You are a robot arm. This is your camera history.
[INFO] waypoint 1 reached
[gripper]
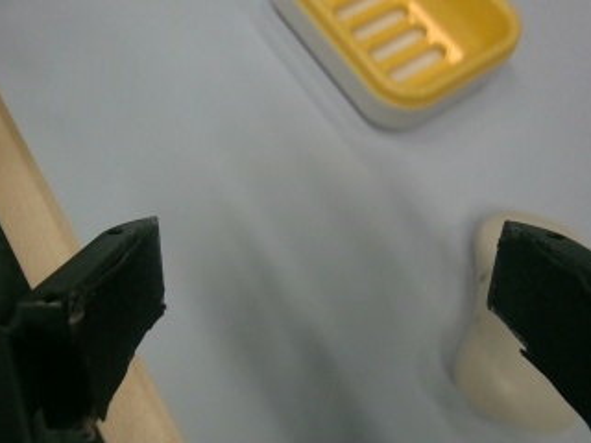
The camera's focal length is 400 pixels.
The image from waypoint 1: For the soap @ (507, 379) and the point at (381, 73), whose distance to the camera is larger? the point at (381, 73)
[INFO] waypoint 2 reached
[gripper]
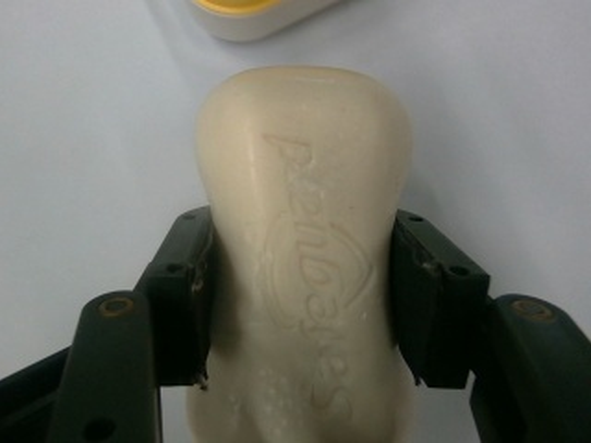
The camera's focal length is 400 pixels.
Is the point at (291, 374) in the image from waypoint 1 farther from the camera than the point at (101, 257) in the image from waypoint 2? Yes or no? yes
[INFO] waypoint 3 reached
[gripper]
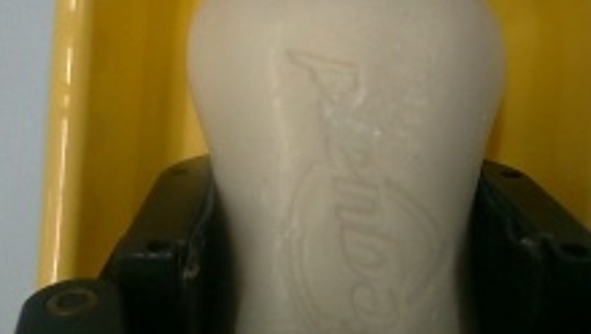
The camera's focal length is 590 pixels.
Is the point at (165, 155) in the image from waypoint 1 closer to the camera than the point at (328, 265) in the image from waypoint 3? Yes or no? no
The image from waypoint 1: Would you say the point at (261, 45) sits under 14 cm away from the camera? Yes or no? no
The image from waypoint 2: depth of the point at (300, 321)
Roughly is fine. 7 cm
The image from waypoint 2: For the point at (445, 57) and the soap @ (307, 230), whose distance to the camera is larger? the point at (445, 57)
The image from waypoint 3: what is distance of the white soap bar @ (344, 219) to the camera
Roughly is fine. 7 cm
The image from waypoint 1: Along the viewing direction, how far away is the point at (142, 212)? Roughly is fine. 20 cm
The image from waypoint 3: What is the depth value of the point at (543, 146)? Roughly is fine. 10 cm
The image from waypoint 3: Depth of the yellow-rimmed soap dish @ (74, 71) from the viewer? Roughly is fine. 10 cm
